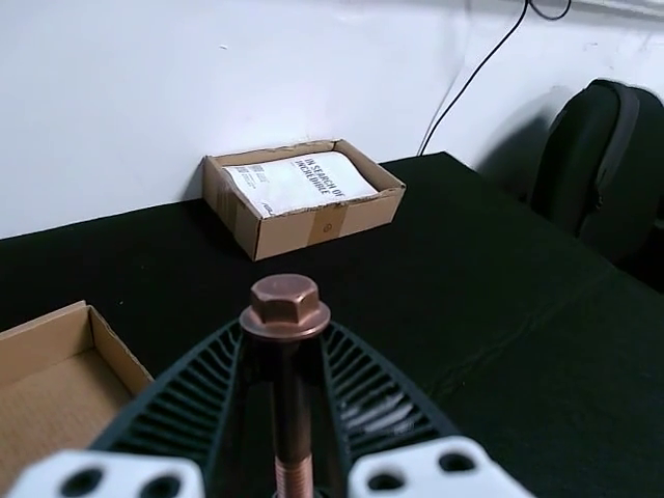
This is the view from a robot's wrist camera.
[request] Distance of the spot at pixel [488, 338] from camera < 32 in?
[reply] Yes.
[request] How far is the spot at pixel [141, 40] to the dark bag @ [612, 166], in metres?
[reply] Straight line: 0.738 m.
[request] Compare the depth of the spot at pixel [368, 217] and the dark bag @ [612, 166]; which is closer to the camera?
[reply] It looks like the spot at pixel [368, 217] is nearer.
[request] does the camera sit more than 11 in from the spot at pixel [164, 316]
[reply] Yes.
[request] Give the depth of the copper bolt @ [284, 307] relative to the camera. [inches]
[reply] Looks like 4.4 in.
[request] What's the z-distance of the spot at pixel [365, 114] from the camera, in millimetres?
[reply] Estimated at 602 mm.
